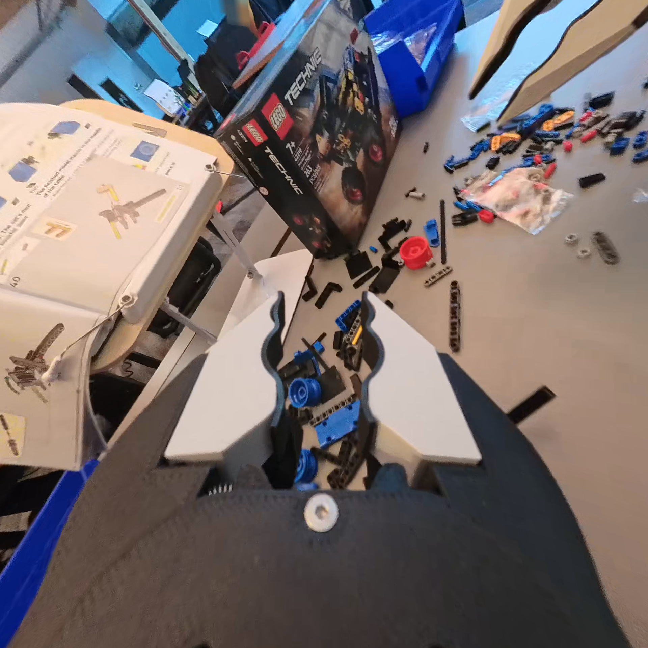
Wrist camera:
How far are the instruction booklet at 87,210 and the blue wheel hub at 304,390 from each other? -> Between the instruction booklet at 87,210 and the blue wheel hub at 304,390, the distance is 306 mm.
Guess how far the box at 315,157 is from the lens. -> The camera sees the box at 315,157 at a depth of 305 mm.
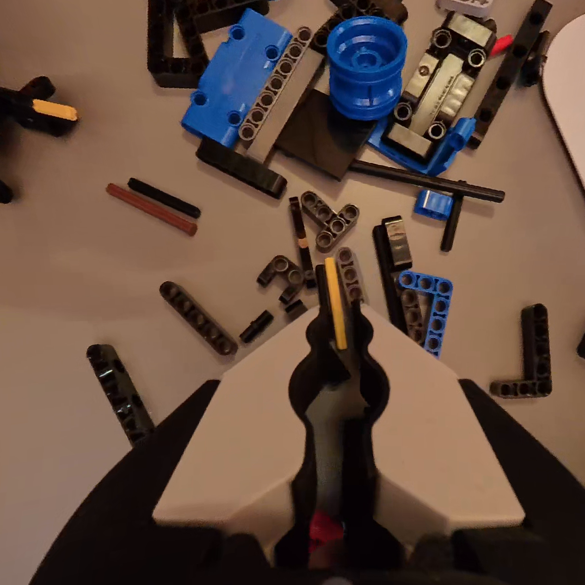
How far are the grey table at 17,356 and the blue panel at 233,77 from each other? -> Between the grey table at 17,356 and the blue panel at 233,77, the distance is 147 mm.
Guess how far the blue panel at 233,77 is from the lens. -> The camera sees the blue panel at 233,77 at a depth of 174 mm.
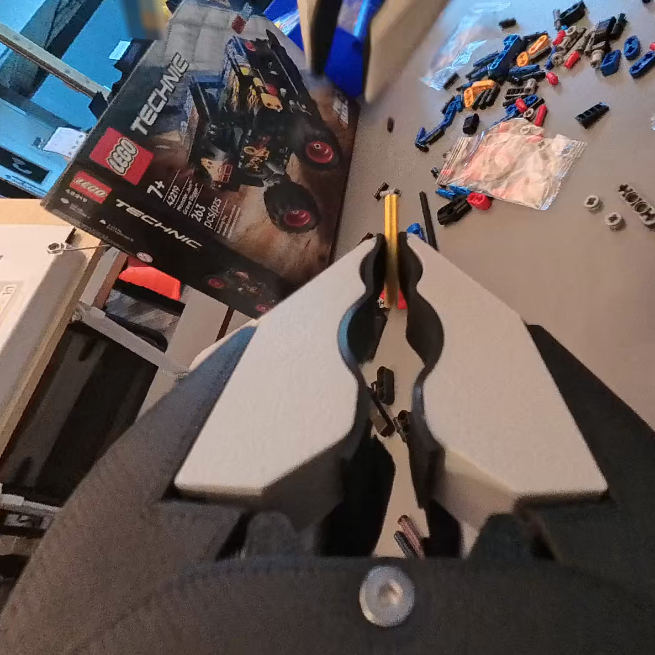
How far are the thin yellow axle at 390,250 and pixel 646,295 from each other? -> Between the thin yellow axle at 390,250 and pixel 646,295, the distance is 128 mm.
Guess how far the thin yellow axle at 390,250 is from the lens. -> The camera sees the thin yellow axle at 390,250 at a depth of 128 mm.
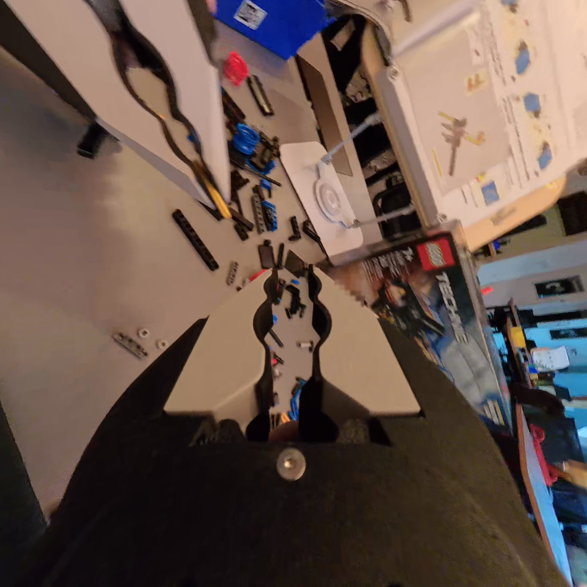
How far are the white stand at 327,197 and pixel 508,151 from each other? -> Between the white stand at 327,197 and pixel 508,151, the distance is 266 mm.
Guess how far the blue bin at 276,22 is from the lens. -> The camera sees the blue bin at 276,22 at a depth of 391 mm.
